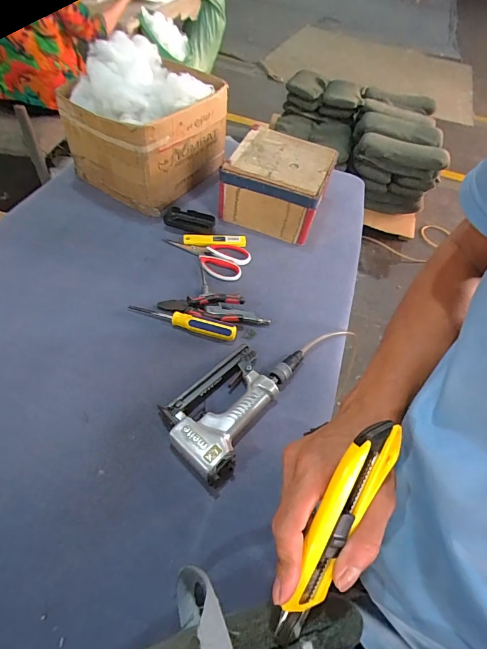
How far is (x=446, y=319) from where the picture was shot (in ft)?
1.079

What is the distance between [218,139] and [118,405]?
0.683m

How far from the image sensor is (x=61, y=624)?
383 mm

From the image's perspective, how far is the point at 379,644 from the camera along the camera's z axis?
0.335 meters

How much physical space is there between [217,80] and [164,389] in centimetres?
70.3

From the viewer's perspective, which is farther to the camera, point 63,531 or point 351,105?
point 351,105

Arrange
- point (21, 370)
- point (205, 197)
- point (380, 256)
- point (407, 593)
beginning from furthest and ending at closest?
point (380, 256), point (205, 197), point (21, 370), point (407, 593)

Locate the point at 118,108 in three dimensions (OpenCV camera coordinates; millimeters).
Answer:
(-252, -438, 726)

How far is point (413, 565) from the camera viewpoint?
28.2 centimetres

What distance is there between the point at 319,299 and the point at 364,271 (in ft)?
4.089

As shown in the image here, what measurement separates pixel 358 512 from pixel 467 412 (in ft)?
0.321

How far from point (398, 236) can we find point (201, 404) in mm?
1874

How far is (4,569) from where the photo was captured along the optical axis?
0.407m

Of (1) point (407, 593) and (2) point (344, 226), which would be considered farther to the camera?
(2) point (344, 226)

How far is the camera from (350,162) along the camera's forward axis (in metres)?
1.842

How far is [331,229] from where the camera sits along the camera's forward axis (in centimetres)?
86.2

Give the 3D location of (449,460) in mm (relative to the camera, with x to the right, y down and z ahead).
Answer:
(139, 92, 241)

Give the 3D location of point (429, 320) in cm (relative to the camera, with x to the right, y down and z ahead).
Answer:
(17.4, -0.4, 33.5)

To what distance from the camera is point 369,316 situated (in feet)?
5.601

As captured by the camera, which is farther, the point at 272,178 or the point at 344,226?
the point at 344,226

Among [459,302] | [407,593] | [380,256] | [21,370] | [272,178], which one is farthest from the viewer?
[380,256]

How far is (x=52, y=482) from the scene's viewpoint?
0.471 metres

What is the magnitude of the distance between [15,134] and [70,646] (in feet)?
6.494
